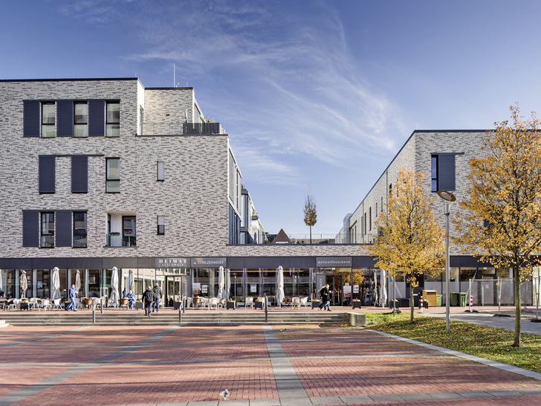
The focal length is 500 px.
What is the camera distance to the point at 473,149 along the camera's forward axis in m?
35.8

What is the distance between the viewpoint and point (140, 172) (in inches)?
1447

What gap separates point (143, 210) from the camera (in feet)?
120

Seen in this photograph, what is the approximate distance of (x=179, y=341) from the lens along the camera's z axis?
57.3 feet

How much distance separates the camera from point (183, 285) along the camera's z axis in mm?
36102

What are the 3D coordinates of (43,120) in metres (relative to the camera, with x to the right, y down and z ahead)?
(-16.91, -6.11, 37.19)

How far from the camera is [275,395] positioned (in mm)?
8496

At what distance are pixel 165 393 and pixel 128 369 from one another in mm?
3162

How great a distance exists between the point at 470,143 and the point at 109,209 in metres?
26.8

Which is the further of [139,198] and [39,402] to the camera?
[139,198]

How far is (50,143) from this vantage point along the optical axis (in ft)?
121

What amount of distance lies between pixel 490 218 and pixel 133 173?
28.1m

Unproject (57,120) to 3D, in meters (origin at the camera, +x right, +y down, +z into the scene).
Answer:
(-15.75, -6.13, 36.93)

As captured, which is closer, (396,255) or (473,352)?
(473,352)

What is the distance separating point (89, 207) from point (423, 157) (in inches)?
970

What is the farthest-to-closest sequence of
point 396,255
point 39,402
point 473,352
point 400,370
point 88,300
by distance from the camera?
point 88,300 > point 396,255 > point 473,352 > point 400,370 > point 39,402

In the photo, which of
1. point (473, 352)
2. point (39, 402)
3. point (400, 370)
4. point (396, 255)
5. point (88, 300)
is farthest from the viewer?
point (88, 300)

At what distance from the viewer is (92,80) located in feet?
121

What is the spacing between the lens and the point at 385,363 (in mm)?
11737

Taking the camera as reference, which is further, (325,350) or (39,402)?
(325,350)

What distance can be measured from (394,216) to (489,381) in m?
13.8

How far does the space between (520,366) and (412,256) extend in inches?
433

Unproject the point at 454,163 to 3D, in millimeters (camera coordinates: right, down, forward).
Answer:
(13320, -2876, 35723)
